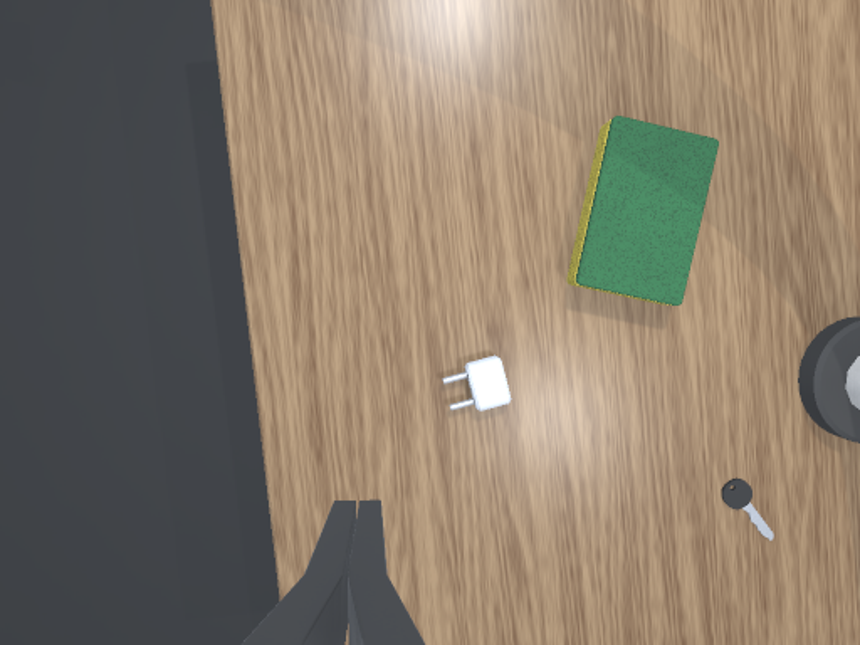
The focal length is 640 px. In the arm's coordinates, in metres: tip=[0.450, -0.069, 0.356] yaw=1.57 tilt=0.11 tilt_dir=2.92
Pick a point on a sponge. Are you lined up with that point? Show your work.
Sponge: pixel (642, 210)
Spot straight below the gripper: (380, 357)
Gap right in the picture: about 0.172 m
Gap up in the picture: about 0.100 m
Picture right, in the arm's axes = (cos(yaw), sin(yaw)) = (cos(1.57), sin(1.57)) = (0.001, 1.000)
Picture up, in the arm's axes = (-sin(yaw), cos(yaw)) = (-1.000, 0.001)
Move = gap right * picture right + gap up * picture up = 0.172 * (0.001, 1.000) + 0.100 * (-1.000, 0.001) = (-0.100, 0.172) m
Target = tip + move = (0.450, -0.069) + (-0.100, 0.172) = (0.350, 0.103) m
Distance to move = sqrt((-0.100)^2 + 0.172^2) = 0.199 m
Lined up (within 0.02 m)? 0.199 >= 0.02, so no
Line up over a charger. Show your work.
Charger: pixel (484, 383)
Spot straight below the gripper: (380, 357)
Gap right in the picture: about 0.071 m
Gap up in the picture: about -0.016 m
Picture right, in the arm's axes = (cos(yaw), sin(yaw)) = (cos(1.57), sin(1.57)) = (0.001, 1.000)
Picture up, in the arm's axes = (-sin(yaw), cos(yaw)) = (-1.000, 0.001)
Move = gap right * picture right + gap up * picture up = 0.071 * (0.001, 1.000) + (-0.016) * (-1.000, 0.001) = (0.016, 0.071) m
Target = tip + move = (0.450, -0.069) + (0.016, 0.071) = (0.466, 0.002) m
Distance to move = sqrt(0.016^2 + 0.071^2) = 0.073 m
Lined up before moving (within 0.02 m)? 0.073 >= 0.02, so no
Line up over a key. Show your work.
Key: pixel (743, 501)
Spot straight below the gripper: (380, 357)
Gap right in the picture: about 0.262 m
Gap up in the picture: about -0.105 m
Picture right, in the arm's axes = (cos(yaw), sin(yaw)) = (cos(1.57), sin(1.57)) = (0.001, 1.000)
Picture up, in the arm's axes = (-sin(yaw), cos(yaw)) = (-1.000, 0.001)
Move = gap right * picture right + gap up * picture up = 0.262 * (0.001, 1.000) + (-0.105) * (-1.000, 0.001) = (0.105, 0.262) m
Target = tip + move = (0.450, -0.069) + (0.105, 0.262) = (0.555, 0.193) m
Distance to move = sqrt(0.105^2 + 0.262^2) = 0.282 m
Lined up before moving (within 0.02 m)? 0.282 >= 0.02, so no
